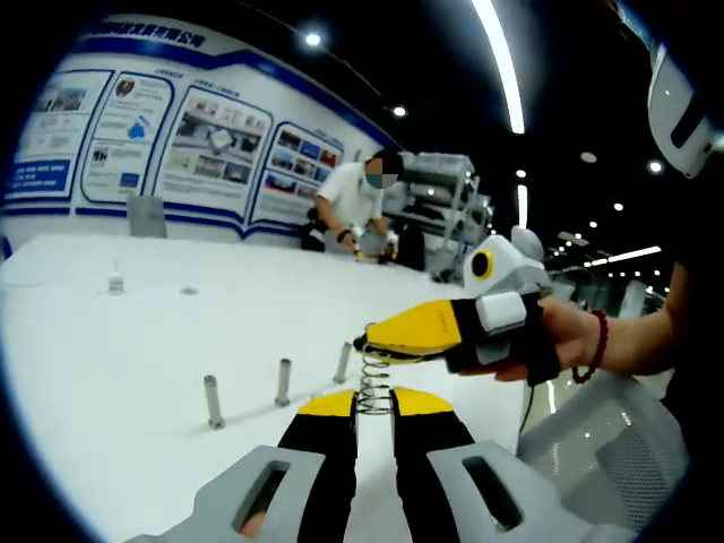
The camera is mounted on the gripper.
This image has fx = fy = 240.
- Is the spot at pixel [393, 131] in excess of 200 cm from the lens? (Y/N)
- Y.
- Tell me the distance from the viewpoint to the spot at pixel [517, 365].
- 16 cm.
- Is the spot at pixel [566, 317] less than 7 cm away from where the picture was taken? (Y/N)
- N.
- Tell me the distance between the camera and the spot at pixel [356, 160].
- 290 cm.
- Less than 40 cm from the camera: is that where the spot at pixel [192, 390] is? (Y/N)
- Y.
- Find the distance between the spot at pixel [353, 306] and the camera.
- 63 cm.
